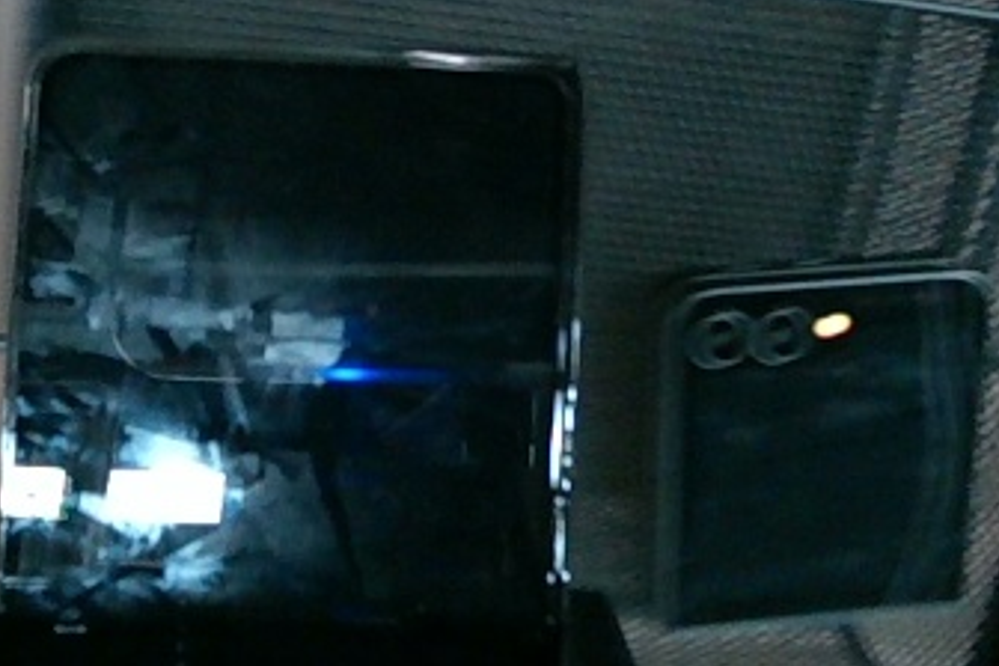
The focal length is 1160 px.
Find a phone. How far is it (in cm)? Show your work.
Location: (816, 385)
Endpoints: (661, 445), (970, 445)
Size in the image = 970 - 661 = 309 px
True size ≈ 7.1 cm
Distance from the camera = focal length × true size / size in the image = 1160 × 7.1 / 309 = 26.7 cm
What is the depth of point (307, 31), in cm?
22.2
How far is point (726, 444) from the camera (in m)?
0.250
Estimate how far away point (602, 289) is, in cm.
25.4
